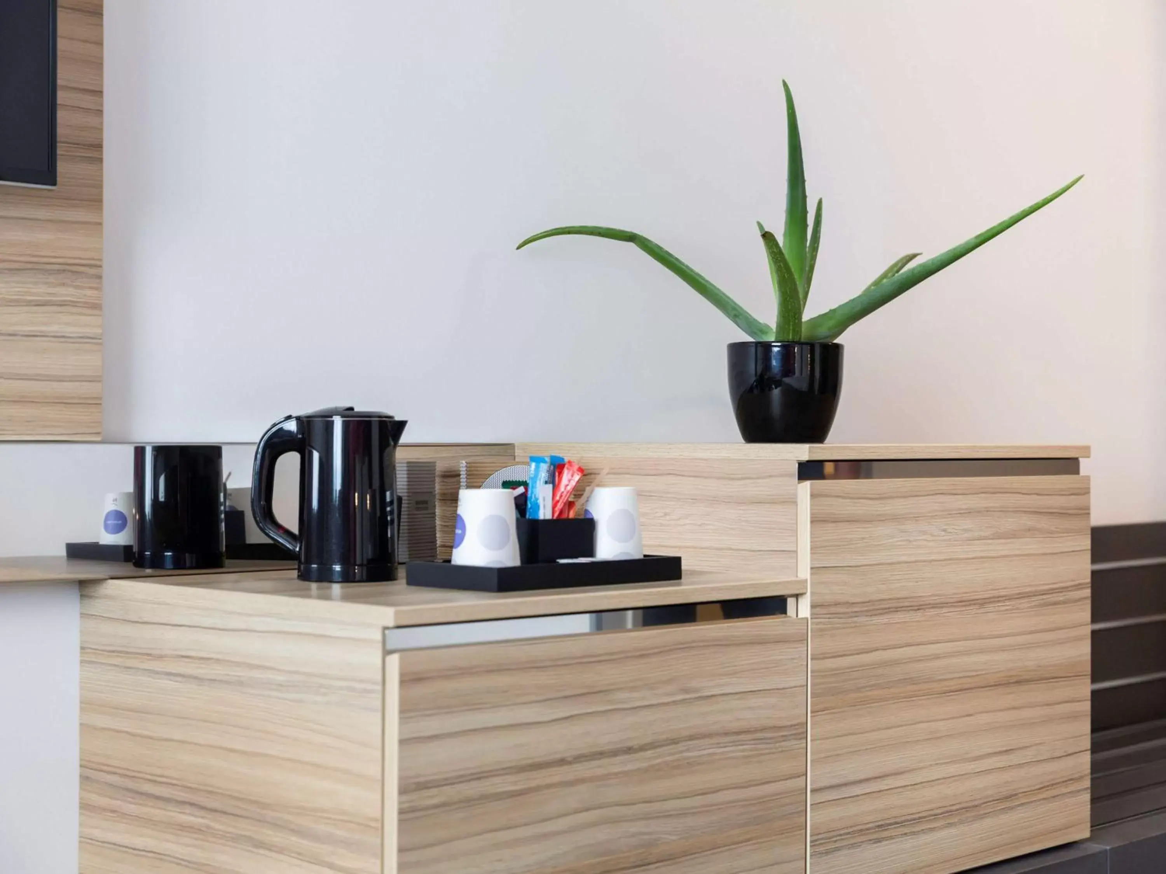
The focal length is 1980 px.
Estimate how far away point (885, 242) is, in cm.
321.6
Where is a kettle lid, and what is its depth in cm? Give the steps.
Position in the image: (344, 414)
Edge pixels: (297, 416), (393, 416)
Span in pixels = 393 - 297 = 96 px
True span ~ 10.7 cm
Depth = focal length * true span / span in pixels = 1980 * 10.7 / 96 = 220.7 cm
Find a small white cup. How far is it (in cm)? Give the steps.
Position in the image: (485, 528)
Edge pixels: (483, 488), (489, 566)
Span in pixels = sqrt((489 - 483)**2 + (566 - 488)**2) = 78 px
True span ~ 8.4 cm
Depth = focal length * true span / span in pixels = 1980 * 8.4 / 78 = 213.2 cm
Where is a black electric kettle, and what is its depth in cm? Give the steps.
Position in the image: (335, 493)
Edge pixels: (323, 409), (351, 582)
Span in pixels = sqrt((351 - 323)**2 + (582 - 409)**2) = 175 px
True span ~ 19.2 cm
Depth = focal length * true span / span in pixels = 1980 * 19.2 / 175 = 217.2 cm
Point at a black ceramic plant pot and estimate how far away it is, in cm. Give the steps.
Position in the image: (785, 389)
Edge pixels: (729, 390), (841, 388)
Span in pixels = sqrt((841 - 729)**2 + (390 - 388)**2) = 112 px
True span ~ 14.1 cm
Depth = focal length * true span / span in pixels = 1980 * 14.1 / 112 = 249.3 cm
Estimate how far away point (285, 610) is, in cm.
197.2
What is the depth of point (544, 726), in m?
1.965
